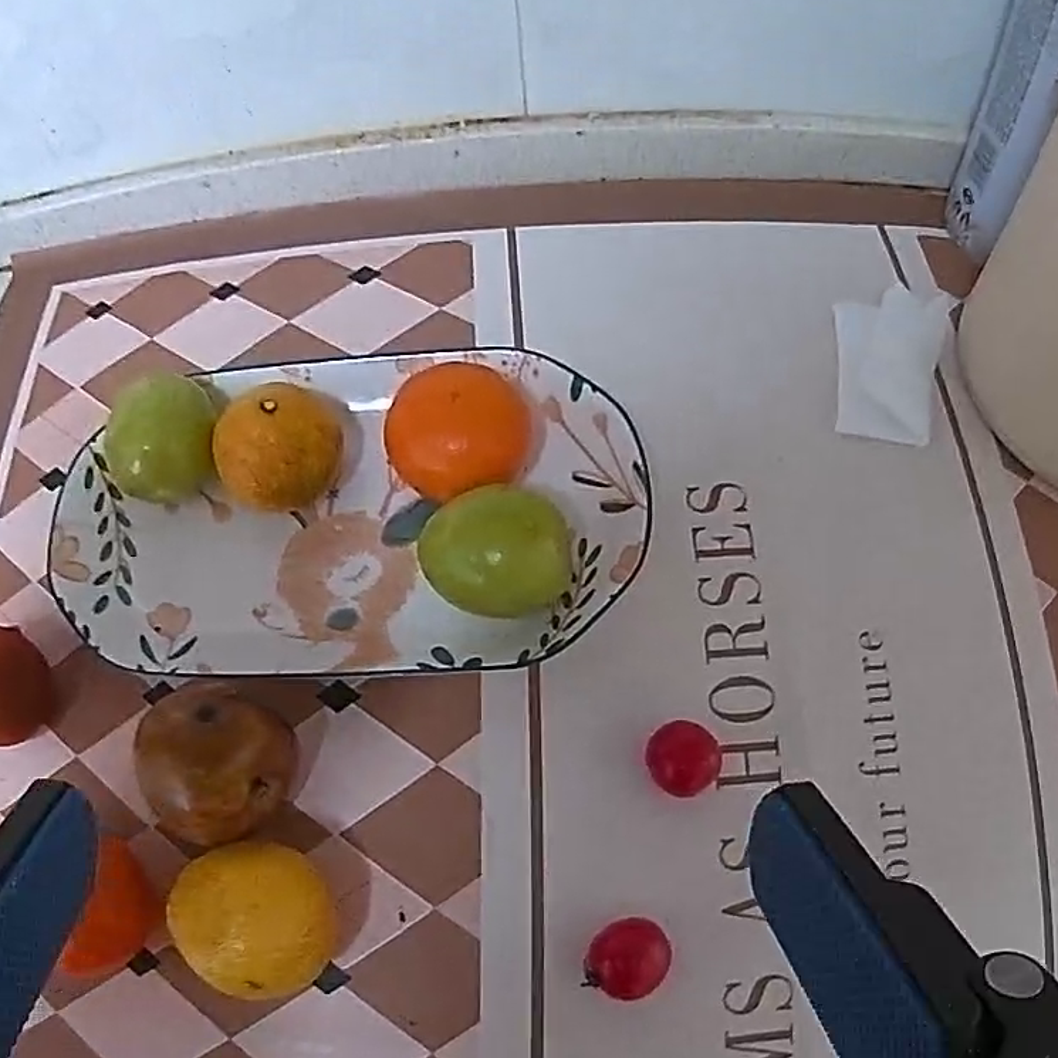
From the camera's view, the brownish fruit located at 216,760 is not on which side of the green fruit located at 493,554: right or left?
right
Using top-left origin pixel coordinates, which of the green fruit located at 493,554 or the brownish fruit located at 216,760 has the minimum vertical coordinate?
the green fruit
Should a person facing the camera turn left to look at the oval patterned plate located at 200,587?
no
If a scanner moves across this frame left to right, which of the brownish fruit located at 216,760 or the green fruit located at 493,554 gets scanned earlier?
the brownish fruit
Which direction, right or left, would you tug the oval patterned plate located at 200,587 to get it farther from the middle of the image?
left
